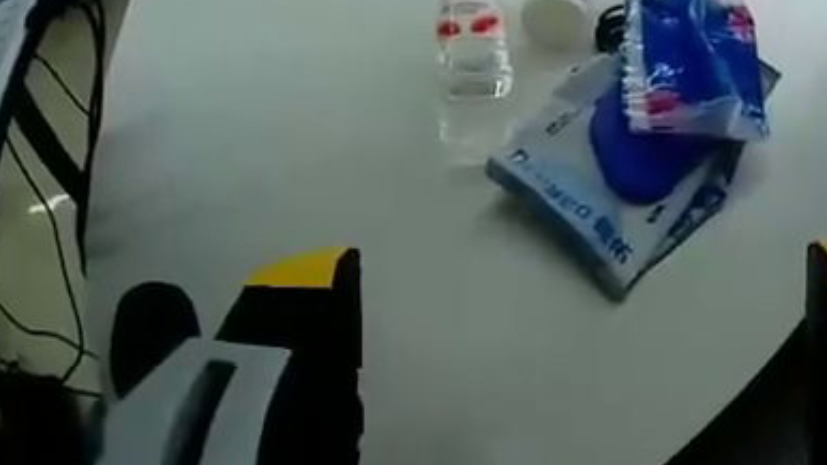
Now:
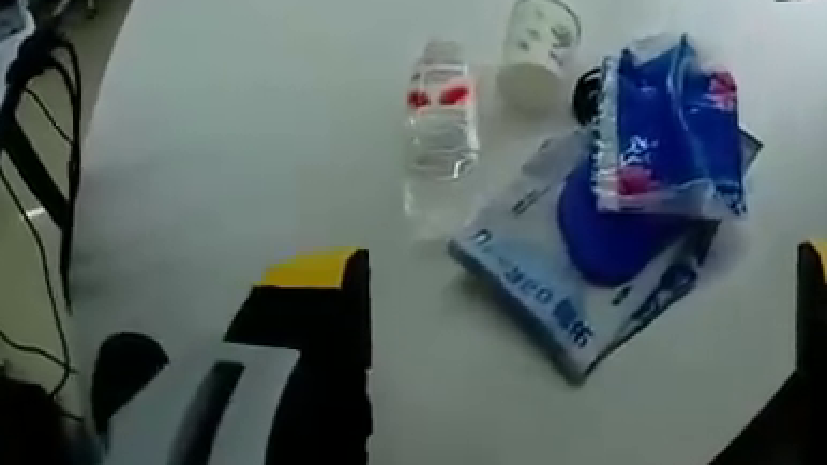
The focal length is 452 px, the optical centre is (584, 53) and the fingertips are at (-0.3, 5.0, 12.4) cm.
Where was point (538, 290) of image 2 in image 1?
[578, 206]
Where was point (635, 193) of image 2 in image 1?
[665, 112]
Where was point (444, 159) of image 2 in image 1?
[482, 81]
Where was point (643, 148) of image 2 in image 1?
[669, 74]
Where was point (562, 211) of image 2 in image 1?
[594, 133]
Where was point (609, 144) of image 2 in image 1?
[637, 69]
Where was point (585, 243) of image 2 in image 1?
[619, 163]
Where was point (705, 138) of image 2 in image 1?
[730, 60]
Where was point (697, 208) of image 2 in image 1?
[724, 127]
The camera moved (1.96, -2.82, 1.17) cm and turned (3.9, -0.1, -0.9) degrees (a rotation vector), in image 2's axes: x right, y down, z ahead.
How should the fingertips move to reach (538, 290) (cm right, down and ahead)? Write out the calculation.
Match in image 1: (578, 206)
Lens distortion: too large to triangulate
Depth ≈ 21.9 cm
Right of the camera ≈ -2.5 cm
Down from the camera ≈ 12.8 cm
Offset = (right, down, depth) - fingertips = (-2.5, 12.8, 21.9) - (-0.3, 5.0, 12.4) = (-2.2, 7.8, 9.5) cm
Would the fingertips close on that exact spot? no
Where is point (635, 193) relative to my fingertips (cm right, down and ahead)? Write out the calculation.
Match in image 1: (665, 112)
Lens distortion: too large to triangulate
Depth ≈ 27.0 cm
Right of the camera ≈ 3.2 cm
Down from the camera ≈ 8.7 cm
Offset = (right, down, depth) - fingertips = (3.2, 8.7, 27.0) - (-0.3, 5.0, 12.4) = (3.5, 3.7, 14.6) cm
Would the fingertips close on that exact spot? no
